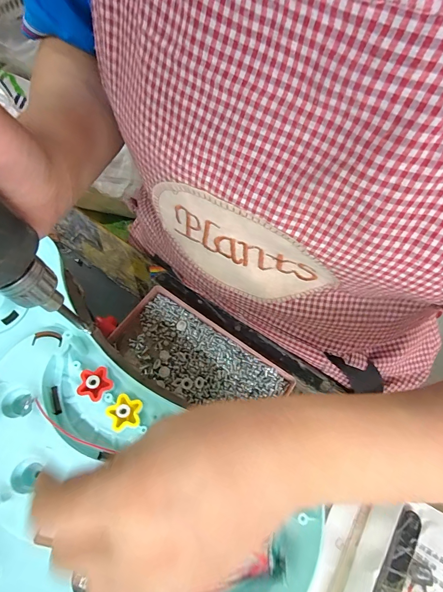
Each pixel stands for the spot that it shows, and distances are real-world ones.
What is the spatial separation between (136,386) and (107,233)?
183 mm

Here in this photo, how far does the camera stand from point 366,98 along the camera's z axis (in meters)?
0.117

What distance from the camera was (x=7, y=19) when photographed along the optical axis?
3.650 feet

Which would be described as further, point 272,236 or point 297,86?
point 272,236

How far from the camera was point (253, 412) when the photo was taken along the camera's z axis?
157 millimetres

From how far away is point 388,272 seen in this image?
0.528 ft

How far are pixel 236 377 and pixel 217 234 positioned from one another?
0.139 meters

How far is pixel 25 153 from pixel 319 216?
140mm

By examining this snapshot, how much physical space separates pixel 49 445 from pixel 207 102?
0.237 m

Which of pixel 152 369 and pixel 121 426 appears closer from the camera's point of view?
pixel 121 426

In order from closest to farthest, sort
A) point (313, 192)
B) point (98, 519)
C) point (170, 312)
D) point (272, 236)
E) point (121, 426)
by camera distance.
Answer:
point (98, 519) < point (313, 192) < point (272, 236) < point (121, 426) < point (170, 312)

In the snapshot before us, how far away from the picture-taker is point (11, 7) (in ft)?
3.648

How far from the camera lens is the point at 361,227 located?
0.474 feet

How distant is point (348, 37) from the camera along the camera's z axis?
0.111 meters

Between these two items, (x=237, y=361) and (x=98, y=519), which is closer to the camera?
(x=98, y=519)

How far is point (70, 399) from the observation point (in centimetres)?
26.3

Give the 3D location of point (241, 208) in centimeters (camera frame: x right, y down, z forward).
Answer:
(1.0, -4.5, 16.9)

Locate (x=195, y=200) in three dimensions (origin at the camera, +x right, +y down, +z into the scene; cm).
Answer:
(-1.5, -5.4, 18.8)

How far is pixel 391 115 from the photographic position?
116 mm

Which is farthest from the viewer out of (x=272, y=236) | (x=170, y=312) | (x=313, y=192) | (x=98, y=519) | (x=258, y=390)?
(x=170, y=312)

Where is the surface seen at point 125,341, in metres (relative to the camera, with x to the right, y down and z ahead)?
(-0.089, 0.043, 0.310)

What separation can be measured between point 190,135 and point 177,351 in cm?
19.7

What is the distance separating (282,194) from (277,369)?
18.3cm
